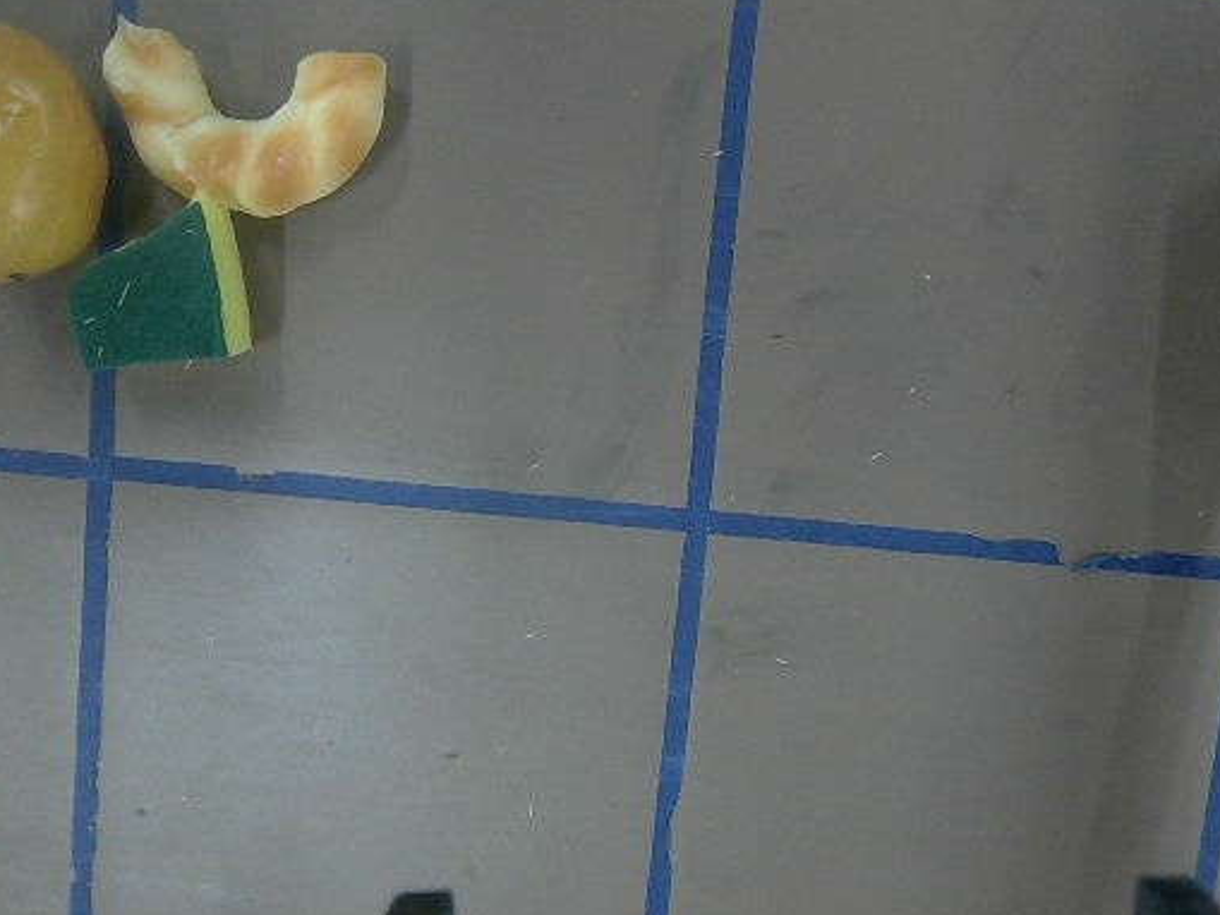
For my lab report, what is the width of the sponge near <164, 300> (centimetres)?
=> Approximately 6.2 centimetres.
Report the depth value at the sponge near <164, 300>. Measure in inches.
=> Approximately 16.4 inches.
